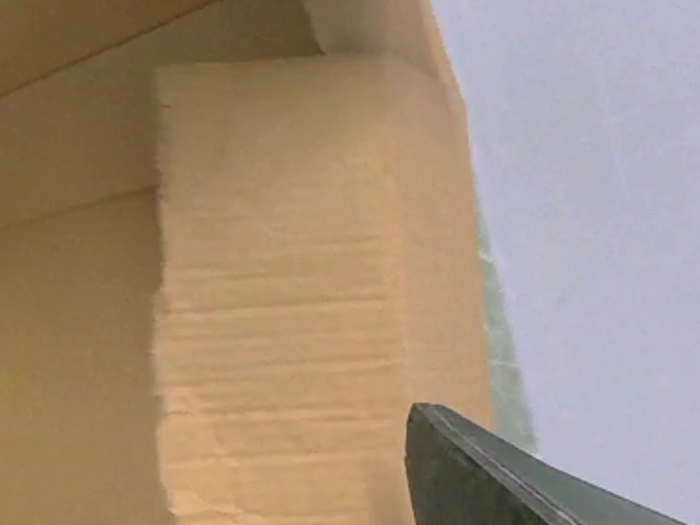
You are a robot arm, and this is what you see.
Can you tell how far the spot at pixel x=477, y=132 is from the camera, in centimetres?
66.1 centimetres
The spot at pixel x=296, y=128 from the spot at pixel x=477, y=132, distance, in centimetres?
45.9 centimetres
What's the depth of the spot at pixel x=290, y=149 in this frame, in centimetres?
21.8 centimetres
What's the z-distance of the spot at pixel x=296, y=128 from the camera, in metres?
0.219 metres
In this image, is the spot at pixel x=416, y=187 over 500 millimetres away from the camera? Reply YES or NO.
NO
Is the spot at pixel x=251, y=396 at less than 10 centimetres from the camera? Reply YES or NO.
NO
